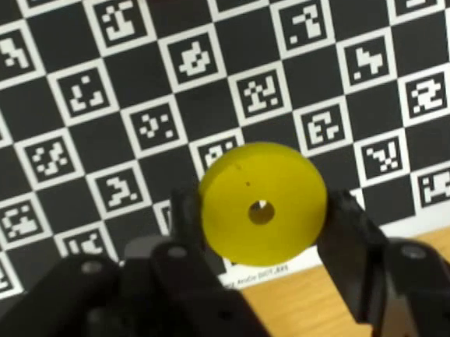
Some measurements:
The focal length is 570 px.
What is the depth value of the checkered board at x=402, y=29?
202 millimeters
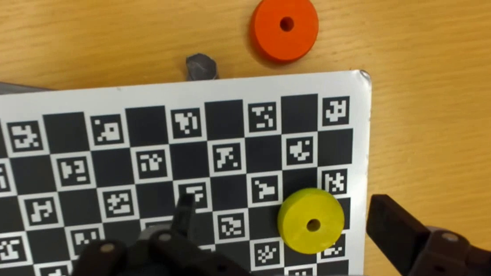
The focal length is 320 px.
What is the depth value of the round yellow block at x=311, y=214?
175 millimeters
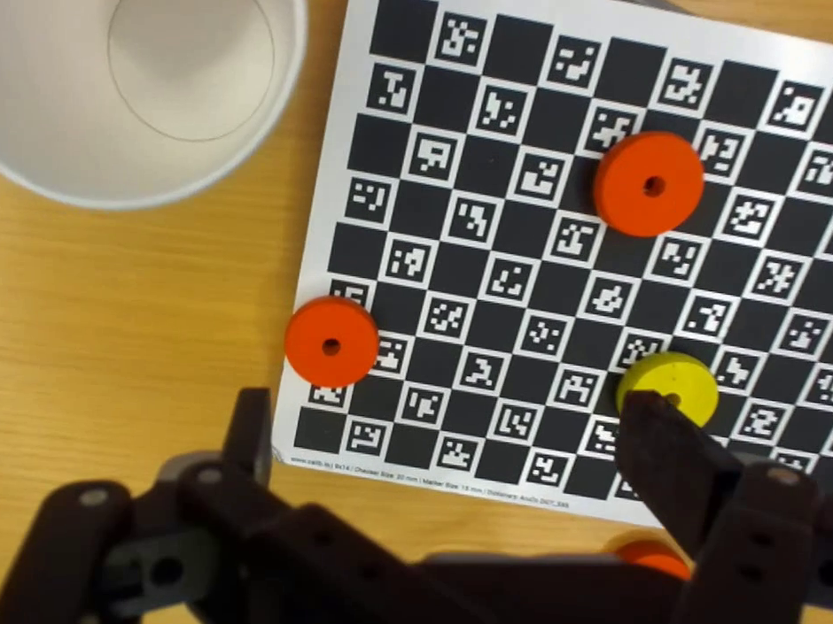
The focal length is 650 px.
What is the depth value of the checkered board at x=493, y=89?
229 millimeters
